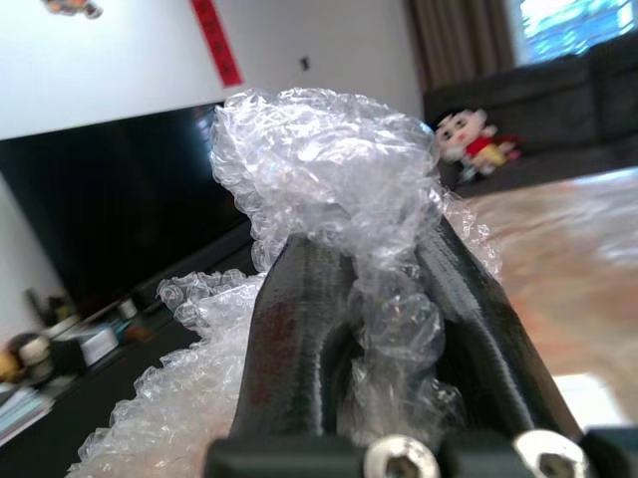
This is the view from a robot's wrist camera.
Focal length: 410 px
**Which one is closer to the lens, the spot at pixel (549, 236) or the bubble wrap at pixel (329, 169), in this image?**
bubble wrap at pixel (329, 169)

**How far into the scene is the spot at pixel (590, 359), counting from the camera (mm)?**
317

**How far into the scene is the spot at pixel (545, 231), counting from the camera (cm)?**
55.9

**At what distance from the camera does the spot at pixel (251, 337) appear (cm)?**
6.8

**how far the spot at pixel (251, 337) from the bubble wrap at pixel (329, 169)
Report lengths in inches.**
1.3

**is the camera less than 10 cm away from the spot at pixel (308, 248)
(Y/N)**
Y

